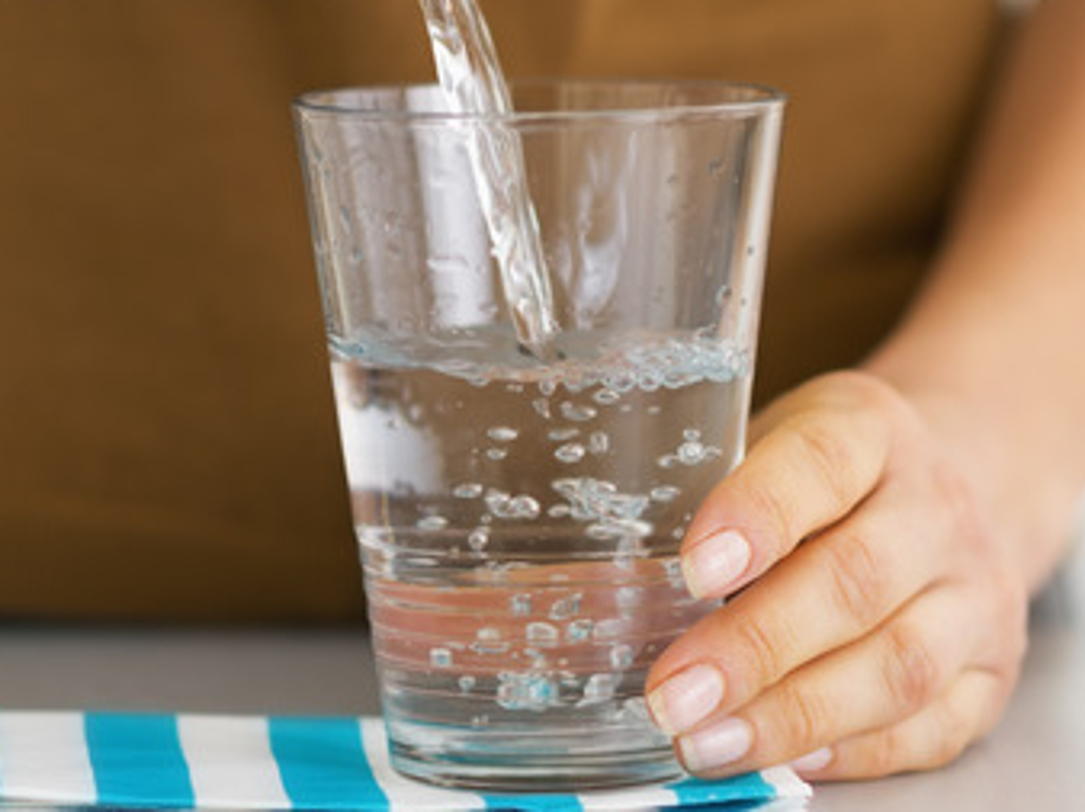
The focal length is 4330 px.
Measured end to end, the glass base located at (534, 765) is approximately 51 mm.
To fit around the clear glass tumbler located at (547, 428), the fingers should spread 71 mm.
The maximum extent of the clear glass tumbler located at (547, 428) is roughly 121 mm.
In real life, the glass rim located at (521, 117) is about 87 mm long.
